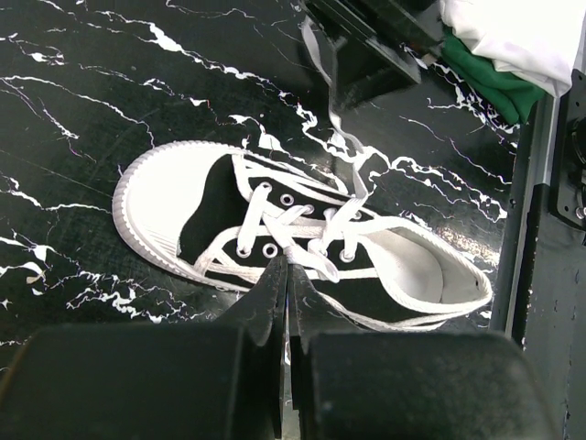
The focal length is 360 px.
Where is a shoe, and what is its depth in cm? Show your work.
Pixel: (206, 210)
Endpoints: (117, 186), (490, 293)
Size in pixels = sqrt((490 - 117)^2 + (293 - 186)^2) = 388 px
True size ≈ 23.7 cm
Depth = focal length * true size / size in pixels = 360 * 23.7 / 388 = 22.0 cm
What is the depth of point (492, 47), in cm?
34.8
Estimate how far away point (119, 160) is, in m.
0.244
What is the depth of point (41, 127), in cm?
23.1
